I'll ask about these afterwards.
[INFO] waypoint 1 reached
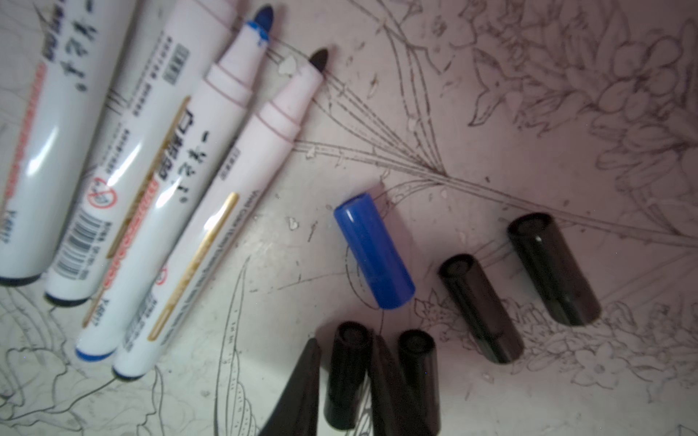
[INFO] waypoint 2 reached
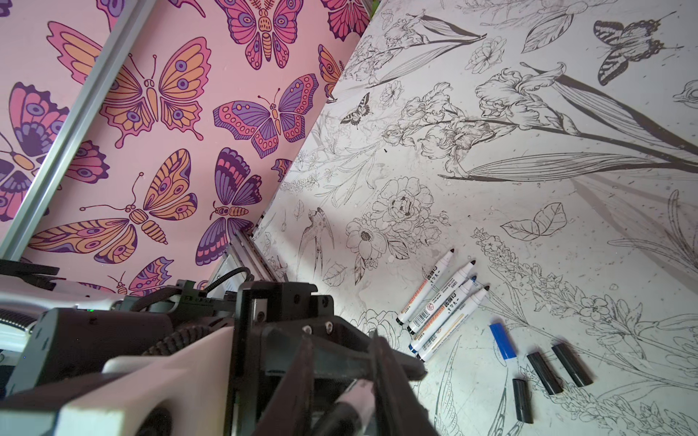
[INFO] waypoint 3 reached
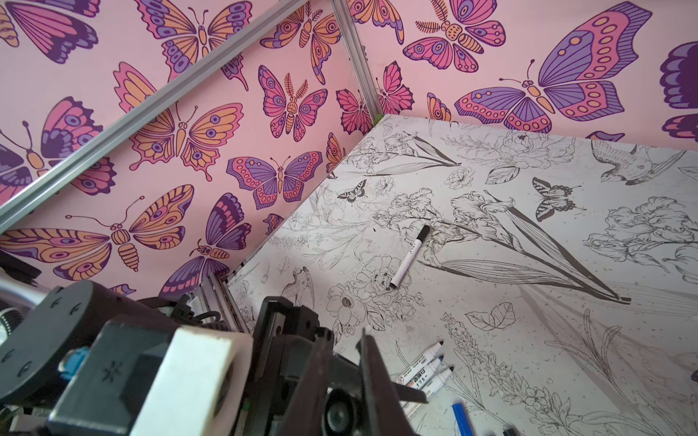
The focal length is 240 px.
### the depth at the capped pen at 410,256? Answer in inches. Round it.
18in

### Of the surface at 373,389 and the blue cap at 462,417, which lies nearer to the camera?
The surface at 373,389

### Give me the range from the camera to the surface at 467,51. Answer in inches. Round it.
21in

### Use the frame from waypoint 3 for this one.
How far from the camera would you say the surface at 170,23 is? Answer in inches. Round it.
19in

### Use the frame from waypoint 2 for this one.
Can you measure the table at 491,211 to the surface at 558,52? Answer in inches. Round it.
9in

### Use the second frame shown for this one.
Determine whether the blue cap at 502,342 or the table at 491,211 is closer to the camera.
The blue cap

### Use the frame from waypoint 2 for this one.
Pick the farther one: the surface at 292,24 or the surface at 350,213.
The surface at 292,24

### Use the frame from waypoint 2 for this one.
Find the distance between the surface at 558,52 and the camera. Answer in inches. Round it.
14in

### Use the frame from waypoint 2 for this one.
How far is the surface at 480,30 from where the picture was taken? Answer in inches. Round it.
17in

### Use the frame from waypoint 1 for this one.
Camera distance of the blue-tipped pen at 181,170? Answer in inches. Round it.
3in

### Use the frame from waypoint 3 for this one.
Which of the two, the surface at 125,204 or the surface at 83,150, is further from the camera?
The surface at 125,204

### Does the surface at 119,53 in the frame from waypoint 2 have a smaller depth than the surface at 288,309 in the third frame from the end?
Nope

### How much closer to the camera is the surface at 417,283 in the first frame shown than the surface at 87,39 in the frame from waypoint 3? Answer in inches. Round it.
14in

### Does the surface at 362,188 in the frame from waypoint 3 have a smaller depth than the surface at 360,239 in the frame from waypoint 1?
Nope

